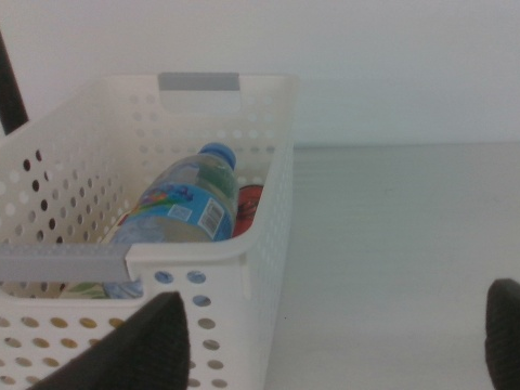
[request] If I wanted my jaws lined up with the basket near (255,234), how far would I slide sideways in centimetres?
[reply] left by 3.7 cm
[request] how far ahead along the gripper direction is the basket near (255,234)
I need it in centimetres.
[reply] 11.0 cm
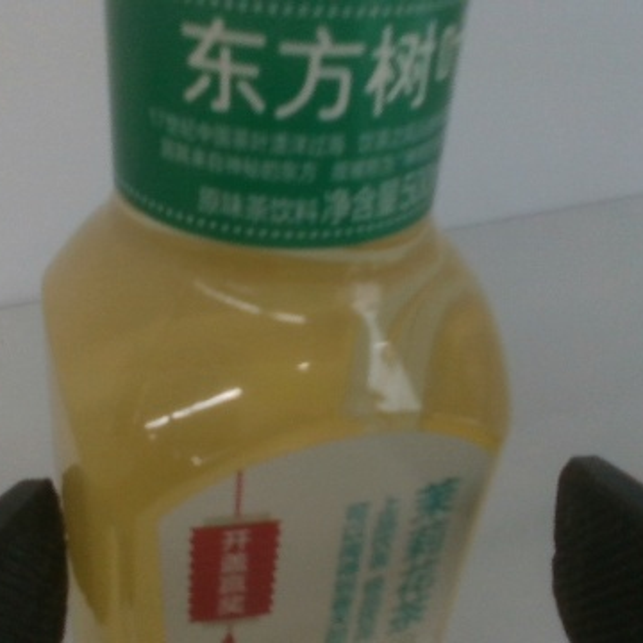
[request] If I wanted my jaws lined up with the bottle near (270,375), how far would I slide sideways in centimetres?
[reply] left by 1.1 cm
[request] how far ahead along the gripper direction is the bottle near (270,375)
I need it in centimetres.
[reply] 20.1 cm
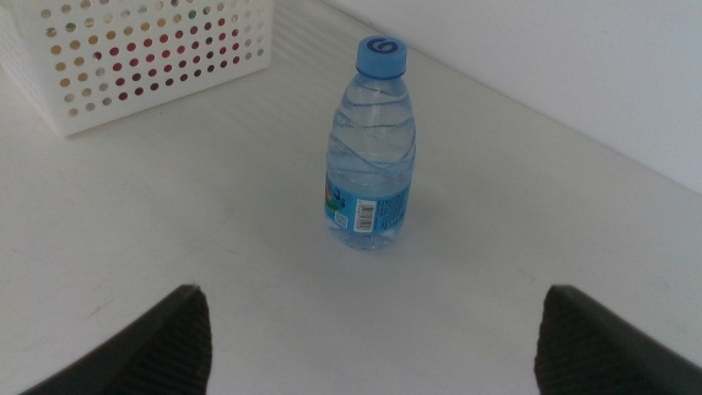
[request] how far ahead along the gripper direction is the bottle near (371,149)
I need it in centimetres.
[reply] 25.3 cm
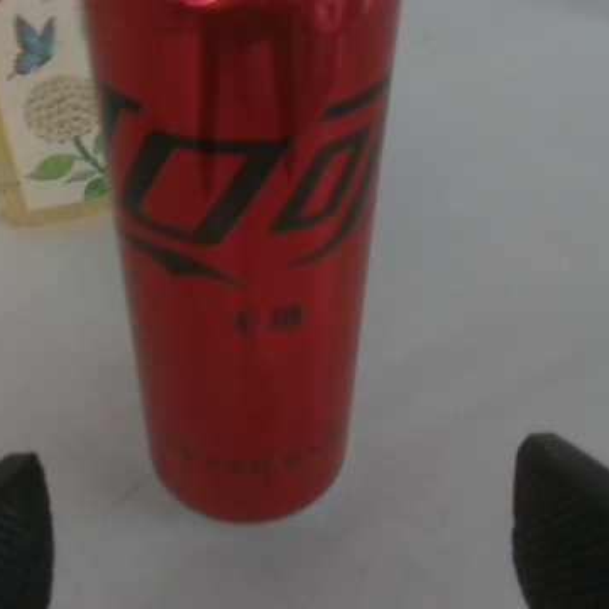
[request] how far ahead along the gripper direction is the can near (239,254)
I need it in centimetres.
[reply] 4.1 cm
